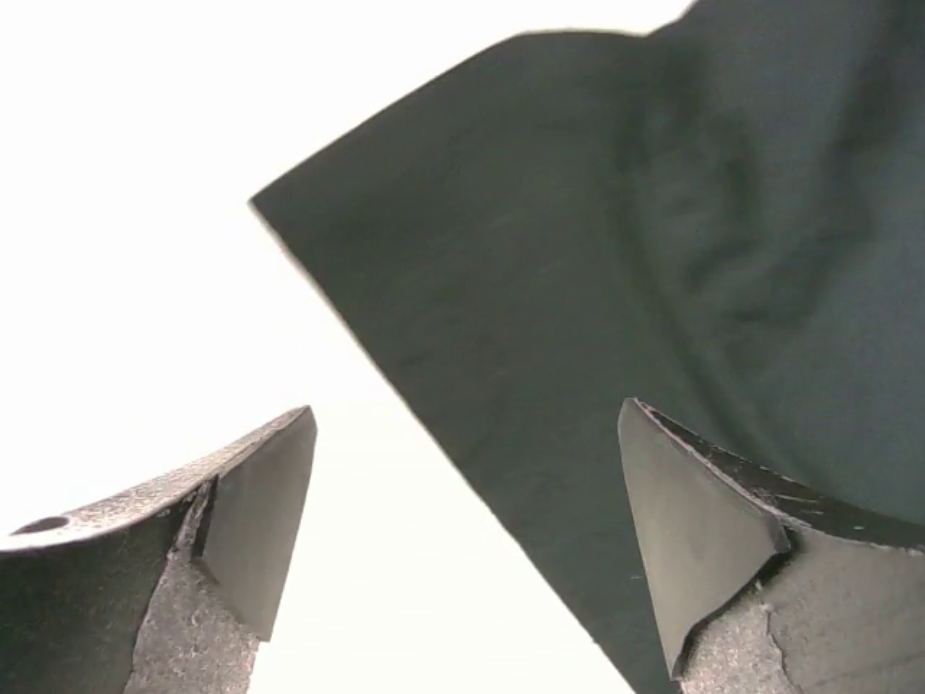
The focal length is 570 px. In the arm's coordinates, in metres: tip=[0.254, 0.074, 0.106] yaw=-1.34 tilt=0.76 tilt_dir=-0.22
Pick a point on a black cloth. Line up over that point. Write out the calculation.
Black cloth: pixel (672, 217)
Where the gripper would land: (379, 351)
Gap right in the picture: about 0.145 m
Gap up in the picture: about 0.055 m
Picture right, in the arm's axes = (cos(yaw), sin(yaw)) = (cos(-1.34), sin(-1.34)) = (0.229, -0.973)
Picture up, in the arm's axes = (-sin(yaw), cos(yaw)) = (0.973, 0.229)
Move = gap right * picture right + gap up * picture up = 0.145 * (0.229, -0.973) + 0.055 * (0.973, 0.229) = (0.087, -0.128) m
Target = tip + move = (0.254, 0.074) + (0.087, -0.128) = (0.341, -0.054) m
Length of the move = sqrt(0.087^2 + (-0.128)^2) = 0.155 m
Lined up before moving (within 0.02 m)? 0.155 >= 0.02, so no
